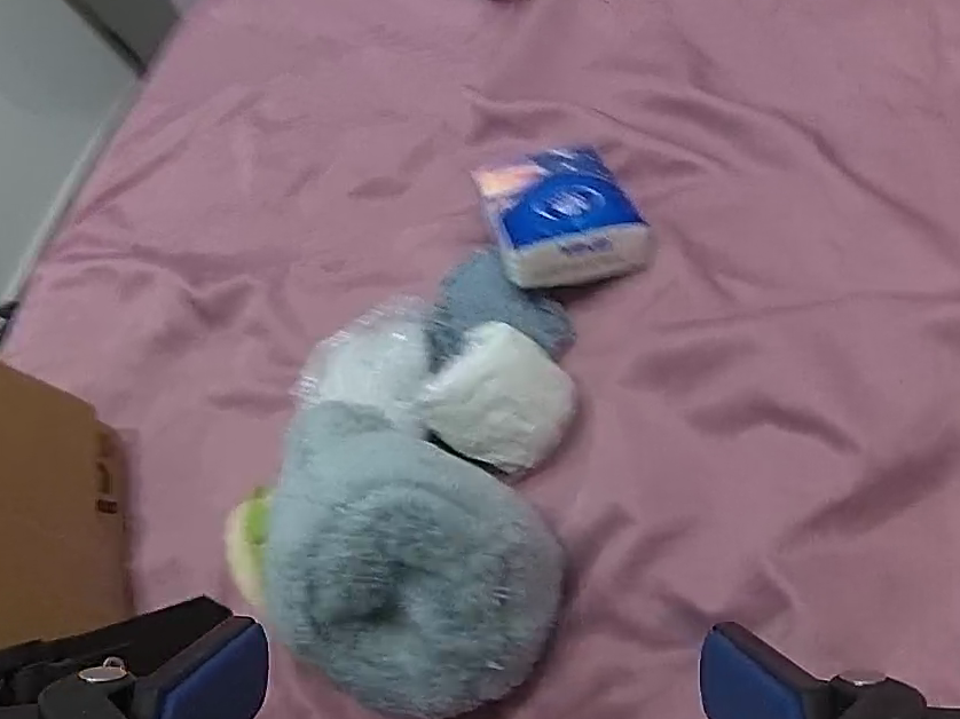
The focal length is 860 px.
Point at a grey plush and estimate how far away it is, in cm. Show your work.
Position in the image: (411, 578)
Edge pixels: (271, 505), (541, 651)
Size in pixels = sqrt((541 - 271)^2 + (651 - 505)^2) = 307 px
True size: about 8.8 cm
Depth = focal length * true size / size in pixels = 860 * 8.8 / 307 = 24.7 cm
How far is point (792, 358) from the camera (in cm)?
25.1
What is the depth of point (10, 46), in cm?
134.3
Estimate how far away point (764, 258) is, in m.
0.286
